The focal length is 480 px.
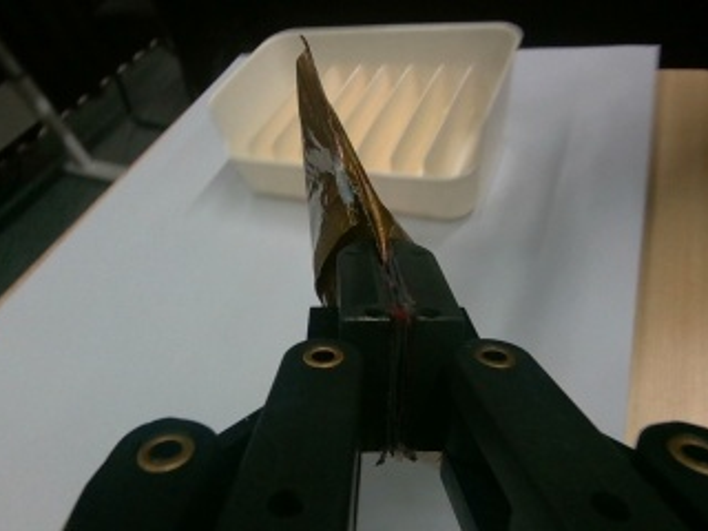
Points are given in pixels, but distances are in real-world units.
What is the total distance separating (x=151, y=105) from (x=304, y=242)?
2.045 m

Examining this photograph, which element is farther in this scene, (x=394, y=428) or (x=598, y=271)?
(x=598, y=271)

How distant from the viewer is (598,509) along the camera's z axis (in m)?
0.050

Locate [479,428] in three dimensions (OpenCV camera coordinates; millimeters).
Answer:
(17, 22, 66)

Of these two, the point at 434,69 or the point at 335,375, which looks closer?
the point at 335,375

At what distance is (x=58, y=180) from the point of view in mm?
1841

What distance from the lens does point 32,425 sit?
1.092ft

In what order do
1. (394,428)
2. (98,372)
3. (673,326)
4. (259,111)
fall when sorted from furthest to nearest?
1. (259,111)
2. (98,372)
3. (673,326)
4. (394,428)

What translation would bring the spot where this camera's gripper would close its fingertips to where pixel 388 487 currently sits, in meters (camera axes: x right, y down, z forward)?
(0.013, 0.114, 0.148)

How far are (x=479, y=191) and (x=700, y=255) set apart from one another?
15.5 cm

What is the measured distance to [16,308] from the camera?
41.8 centimetres

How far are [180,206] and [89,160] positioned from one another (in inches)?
62.27

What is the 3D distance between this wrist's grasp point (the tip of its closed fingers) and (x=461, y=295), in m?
0.231

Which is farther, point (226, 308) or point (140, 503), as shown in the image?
point (226, 308)

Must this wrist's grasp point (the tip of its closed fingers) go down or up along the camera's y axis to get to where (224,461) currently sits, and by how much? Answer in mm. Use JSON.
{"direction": "down", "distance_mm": 18}

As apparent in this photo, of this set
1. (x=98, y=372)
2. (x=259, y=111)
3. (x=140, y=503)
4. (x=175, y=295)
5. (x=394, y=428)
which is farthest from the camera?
(x=259, y=111)

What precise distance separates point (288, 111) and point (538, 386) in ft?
1.270

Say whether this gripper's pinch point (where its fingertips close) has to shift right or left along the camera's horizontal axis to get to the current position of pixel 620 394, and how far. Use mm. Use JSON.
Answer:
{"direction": "right", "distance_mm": 142}

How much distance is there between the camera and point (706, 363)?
29.0cm

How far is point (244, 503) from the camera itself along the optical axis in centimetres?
4.9

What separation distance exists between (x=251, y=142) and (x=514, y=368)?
0.371m

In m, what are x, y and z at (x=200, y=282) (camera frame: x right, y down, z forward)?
(-0.128, 0.014, 0.393)

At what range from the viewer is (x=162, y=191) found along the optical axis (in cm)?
49.1

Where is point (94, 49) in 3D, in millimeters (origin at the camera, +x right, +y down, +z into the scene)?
(-1237, -1027, 2224)

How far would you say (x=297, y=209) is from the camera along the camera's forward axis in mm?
428

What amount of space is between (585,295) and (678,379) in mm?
69

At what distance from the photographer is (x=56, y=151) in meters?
1.993
